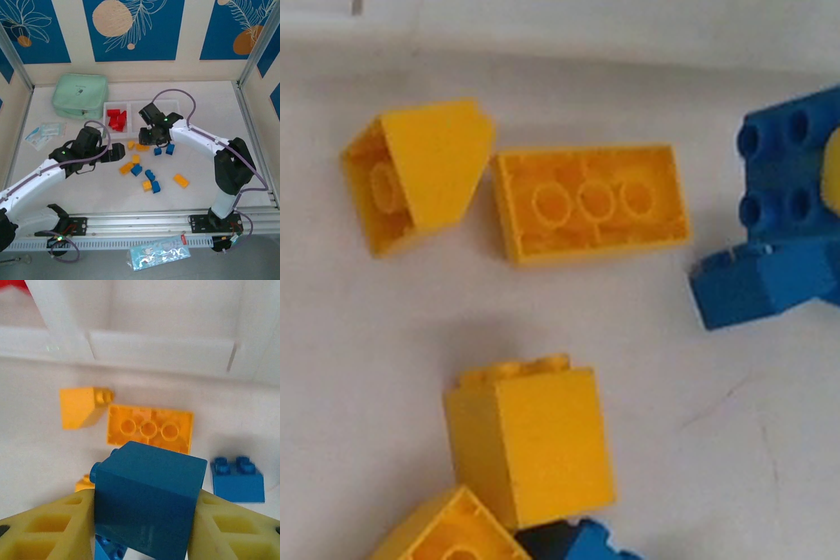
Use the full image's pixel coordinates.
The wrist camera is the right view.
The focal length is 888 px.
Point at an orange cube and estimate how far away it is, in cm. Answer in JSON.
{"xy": [528, 437], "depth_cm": 23.1}
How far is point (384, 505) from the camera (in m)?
0.244
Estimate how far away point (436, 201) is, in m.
0.227
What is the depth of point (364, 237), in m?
0.250
